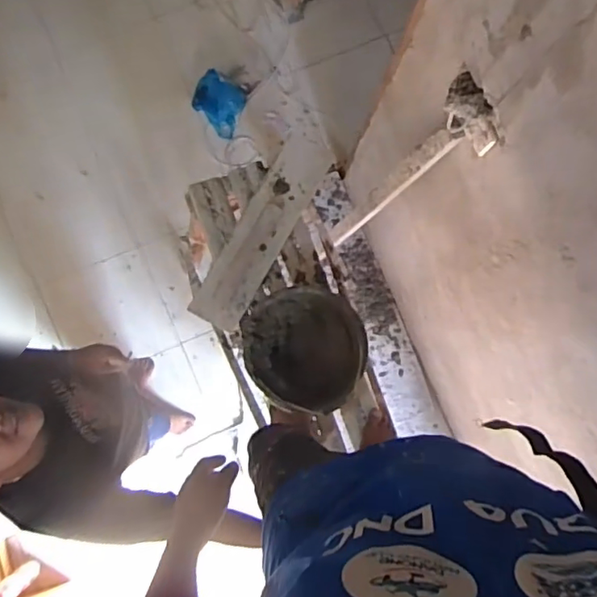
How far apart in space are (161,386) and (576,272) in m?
1.62

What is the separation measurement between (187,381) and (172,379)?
6.4 cm

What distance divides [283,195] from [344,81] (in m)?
1.05

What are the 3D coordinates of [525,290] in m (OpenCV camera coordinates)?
(0.509, -0.019, 1.268)

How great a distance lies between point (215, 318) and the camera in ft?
4.37

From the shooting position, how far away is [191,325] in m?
2.39

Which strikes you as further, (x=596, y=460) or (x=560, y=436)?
(x=560, y=436)

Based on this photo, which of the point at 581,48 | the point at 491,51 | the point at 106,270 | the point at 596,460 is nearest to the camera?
the point at 581,48

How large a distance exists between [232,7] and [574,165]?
77.39 inches

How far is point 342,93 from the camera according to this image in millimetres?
2220

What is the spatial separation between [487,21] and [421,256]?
962 millimetres

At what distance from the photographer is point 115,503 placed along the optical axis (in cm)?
130.6

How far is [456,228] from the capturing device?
4.925 feet

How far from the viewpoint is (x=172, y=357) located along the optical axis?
7.380ft

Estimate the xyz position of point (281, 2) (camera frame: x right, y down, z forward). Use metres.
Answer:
(-0.066, -1.180, 2.255)

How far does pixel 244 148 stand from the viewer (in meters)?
2.37

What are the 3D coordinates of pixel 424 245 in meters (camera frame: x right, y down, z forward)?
(0.412, -0.173, 1.850)

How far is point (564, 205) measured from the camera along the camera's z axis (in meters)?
1.00

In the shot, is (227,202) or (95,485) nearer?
(95,485)

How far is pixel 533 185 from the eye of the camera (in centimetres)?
106.5

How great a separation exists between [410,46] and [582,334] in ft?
2.57

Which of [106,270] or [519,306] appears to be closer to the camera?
[519,306]

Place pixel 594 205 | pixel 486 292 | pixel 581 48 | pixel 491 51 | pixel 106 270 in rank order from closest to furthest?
pixel 581 48
pixel 594 205
pixel 491 51
pixel 486 292
pixel 106 270
